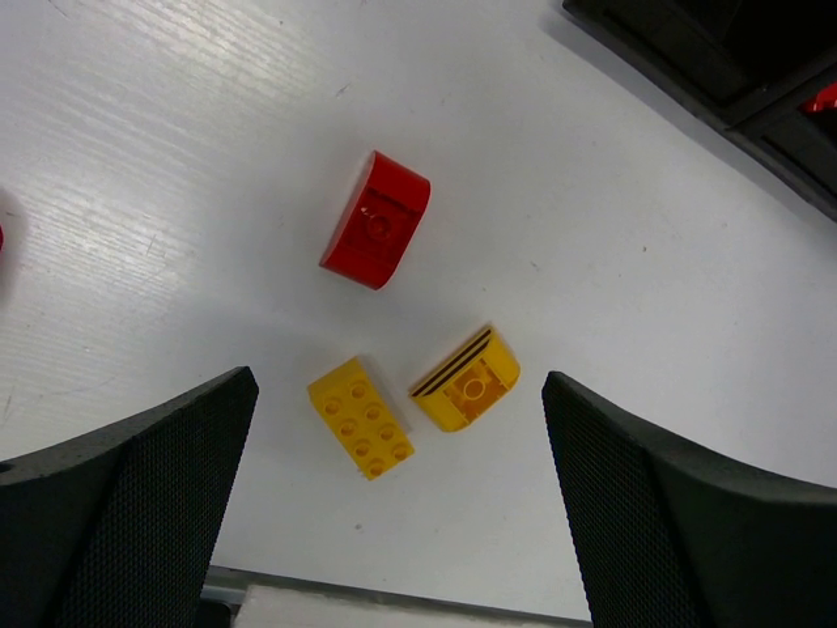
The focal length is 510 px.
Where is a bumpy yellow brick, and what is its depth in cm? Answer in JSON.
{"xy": [362, 435], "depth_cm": 27.9}
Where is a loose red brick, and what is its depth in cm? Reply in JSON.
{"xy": [375, 238], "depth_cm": 24.4}
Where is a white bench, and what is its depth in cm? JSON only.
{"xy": [654, 262], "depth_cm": 32.3}
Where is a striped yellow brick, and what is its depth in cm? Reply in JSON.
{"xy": [466, 383], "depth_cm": 28.7}
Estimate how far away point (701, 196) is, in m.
0.318
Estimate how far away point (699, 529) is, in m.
0.067
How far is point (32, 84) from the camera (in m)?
0.204
